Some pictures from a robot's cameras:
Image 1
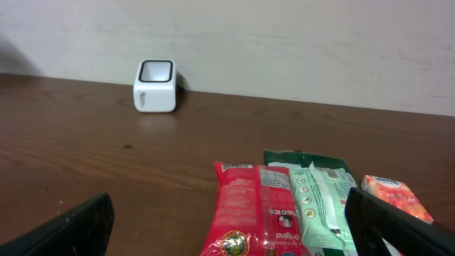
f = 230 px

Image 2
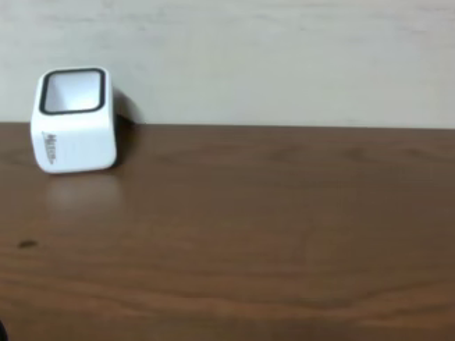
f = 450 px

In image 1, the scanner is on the left.
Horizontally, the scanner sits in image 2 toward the left.
